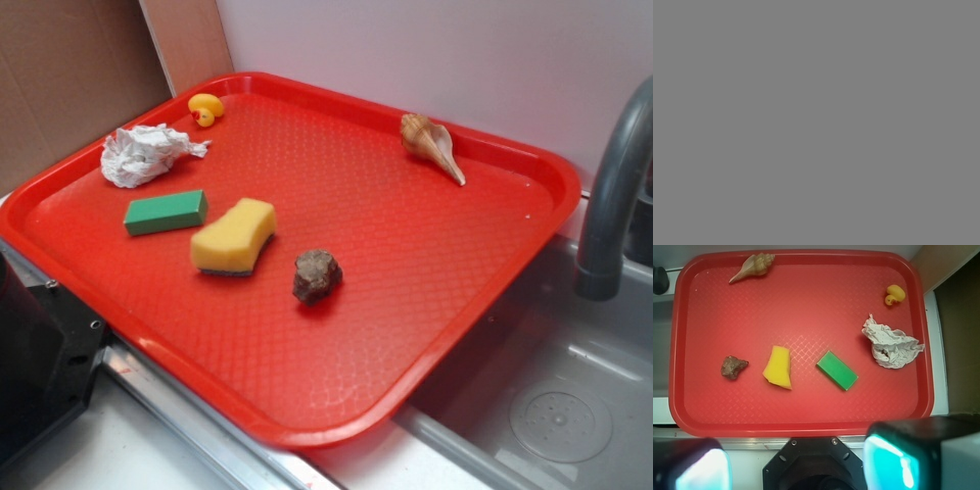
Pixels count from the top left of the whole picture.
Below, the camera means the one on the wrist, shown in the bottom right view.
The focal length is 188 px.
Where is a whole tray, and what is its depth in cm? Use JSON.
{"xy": [796, 416], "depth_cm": 28.7}
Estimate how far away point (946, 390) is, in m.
0.301
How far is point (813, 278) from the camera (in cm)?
30.6
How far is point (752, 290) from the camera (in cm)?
30.3
